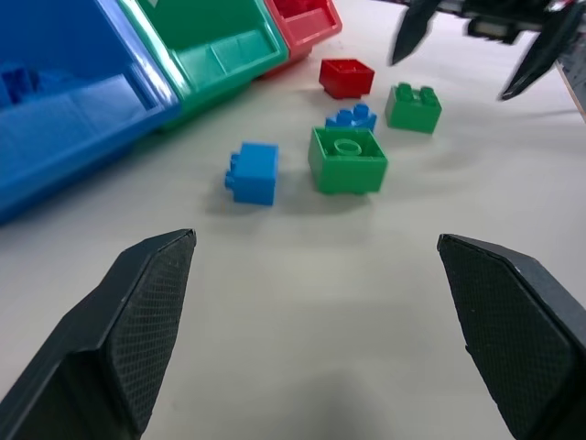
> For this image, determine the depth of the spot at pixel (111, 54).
approx. 168mm
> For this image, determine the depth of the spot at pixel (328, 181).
approx. 180mm
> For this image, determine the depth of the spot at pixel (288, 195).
approx. 185mm
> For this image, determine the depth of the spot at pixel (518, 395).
approx. 67mm
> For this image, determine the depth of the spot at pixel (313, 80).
approx. 318mm
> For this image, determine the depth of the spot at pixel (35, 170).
approx. 128mm
